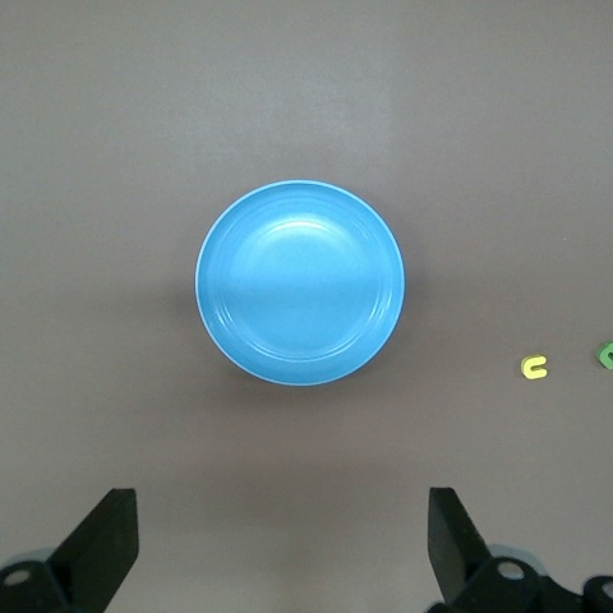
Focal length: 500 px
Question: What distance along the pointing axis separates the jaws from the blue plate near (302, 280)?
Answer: Roughly 32.4 centimeters ahead of the tips.

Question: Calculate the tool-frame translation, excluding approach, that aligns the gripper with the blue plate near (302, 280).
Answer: Go 0.3 centimeters left and 6.5 centimeters up.

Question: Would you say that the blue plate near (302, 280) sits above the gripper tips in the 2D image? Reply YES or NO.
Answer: YES.

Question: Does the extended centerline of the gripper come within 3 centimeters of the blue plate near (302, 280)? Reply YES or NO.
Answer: NO

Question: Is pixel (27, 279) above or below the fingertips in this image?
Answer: In the image, pixel (27, 279) is above the fingertips.

